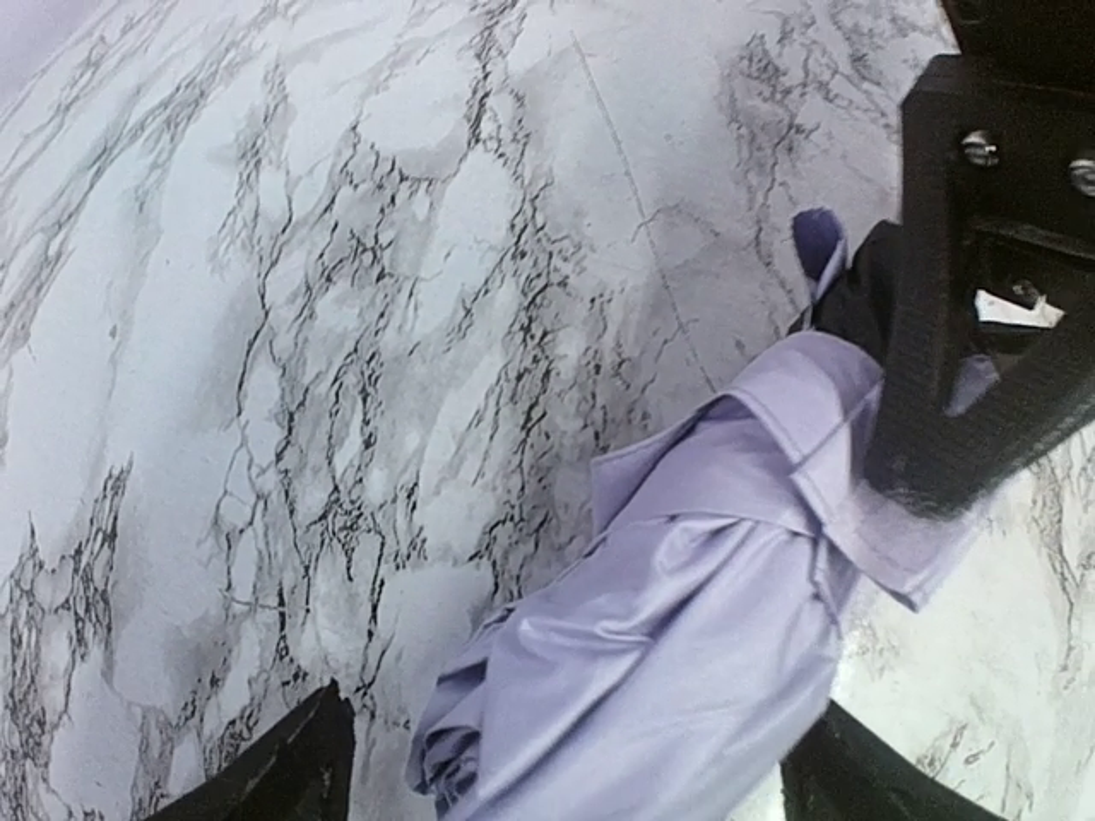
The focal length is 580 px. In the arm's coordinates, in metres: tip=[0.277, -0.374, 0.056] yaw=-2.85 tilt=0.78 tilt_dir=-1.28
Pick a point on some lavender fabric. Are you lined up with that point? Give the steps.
Lavender fabric: at (647, 685)
Where the gripper would land if lowered straight down: (564, 722)
Gap right in the image: about 0.012 m
Gap up in the image: about 0.009 m
Image right, in the arm's axes = (cos(yaw), sin(yaw)) = (cos(-2.85), sin(-2.85)) = (-0.958, -0.287)
Image up, in the arm's axes = (-sin(yaw), cos(yaw)) = (0.287, -0.958)
Move = gap right * image right + gap up * image up = 0.012 * (-0.958, -0.287) + 0.009 * (0.287, -0.958) = (-0.009, -0.012) m
Goal = tip + move = (0.277, -0.374) + (-0.009, -0.012) = (0.268, -0.386) m
Distance to move = sqrt((-0.009)^2 + (-0.012)^2) = 0.015 m
Lined up (within 0.02 m)? 0.015 < 0.02, so yes
